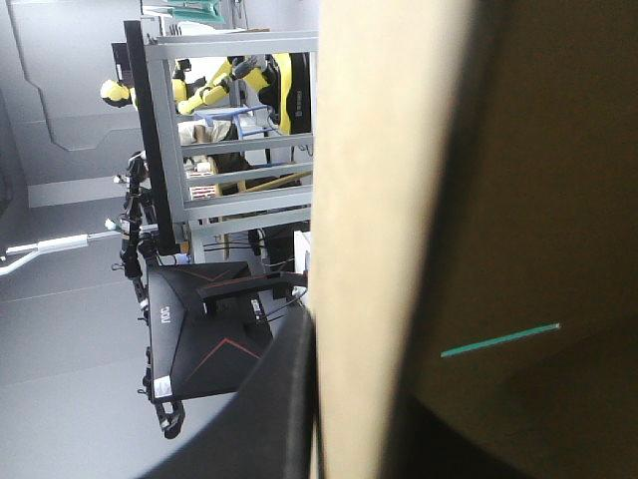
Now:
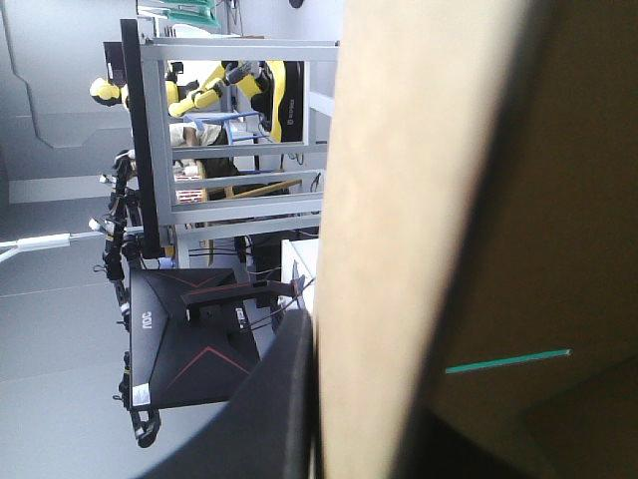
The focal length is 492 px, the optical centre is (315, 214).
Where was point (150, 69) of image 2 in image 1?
[156, 69]
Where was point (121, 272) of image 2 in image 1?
[138, 270]
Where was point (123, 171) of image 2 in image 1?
[136, 171]
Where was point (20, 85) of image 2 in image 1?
[33, 91]
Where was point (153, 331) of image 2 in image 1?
[171, 325]
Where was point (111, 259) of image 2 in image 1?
[128, 258]
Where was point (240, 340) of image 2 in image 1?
[257, 331]
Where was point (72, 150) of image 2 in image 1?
[86, 152]
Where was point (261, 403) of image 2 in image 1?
on the gripper
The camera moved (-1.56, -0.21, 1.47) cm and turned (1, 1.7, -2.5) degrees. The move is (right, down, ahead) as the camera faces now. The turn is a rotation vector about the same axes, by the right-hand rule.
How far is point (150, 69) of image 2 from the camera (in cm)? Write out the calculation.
Match in image 1: (156, 69)
Lens distortion: small
With the camera's turn undone = (156, 69) rotated by (-1, -1.7, 2.5) degrees = (147, 70)
Disparity in x = 147 - 150 = -3 px, too small to triangulate
Estimated depth ~ 161.7 cm
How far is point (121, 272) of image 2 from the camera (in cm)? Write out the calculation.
Match in image 1: (138, 270)
Lens distortion: small
With the camera's turn undone = (138, 270) rotated by (-1, -1.7, 2.5) degrees = (118, 271)
Disparity in x = 118 - 121 = -3 px, too small to triangulate
Estimated depth ~ 187.8 cm
